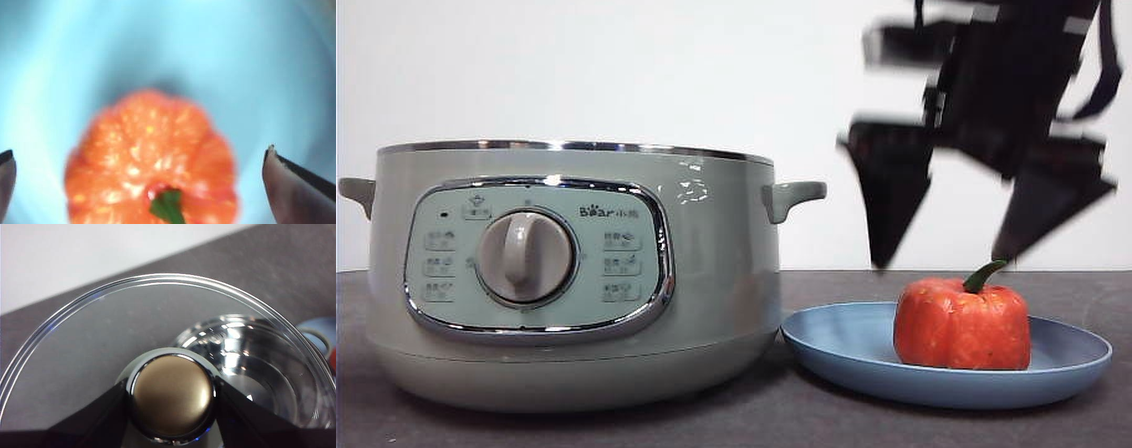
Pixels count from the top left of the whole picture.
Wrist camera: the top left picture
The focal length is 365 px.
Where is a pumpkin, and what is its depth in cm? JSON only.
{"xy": [152, 178], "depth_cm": 14.5}
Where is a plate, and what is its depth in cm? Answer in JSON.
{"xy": [142, 18], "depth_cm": 20.3}
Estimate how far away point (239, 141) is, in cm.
20.1
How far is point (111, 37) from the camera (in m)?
0.204
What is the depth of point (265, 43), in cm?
19.8
